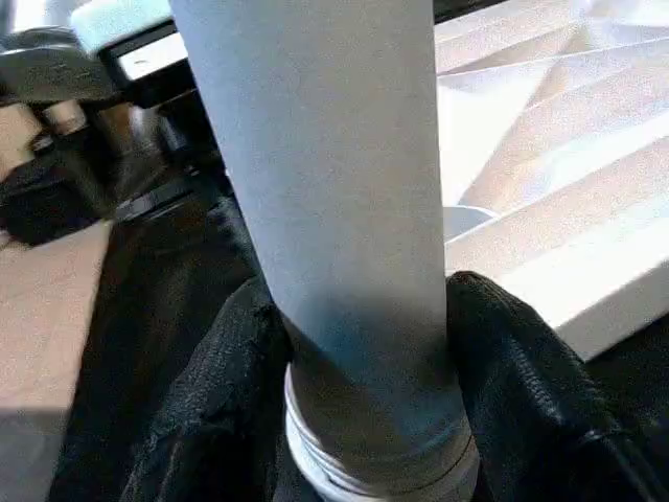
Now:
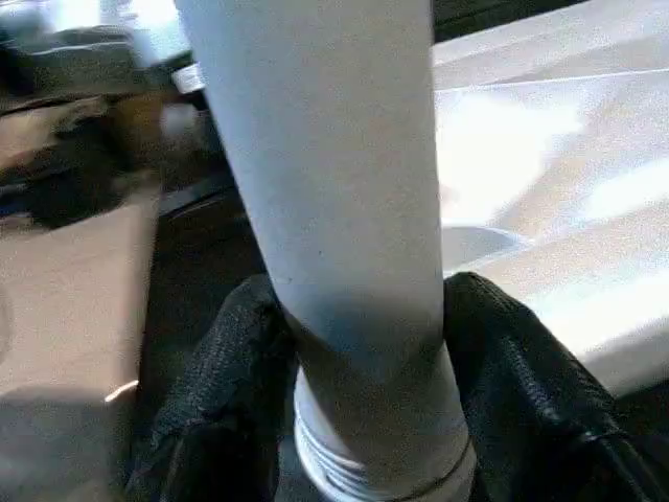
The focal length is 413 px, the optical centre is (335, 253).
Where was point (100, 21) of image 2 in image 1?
[47, 21]
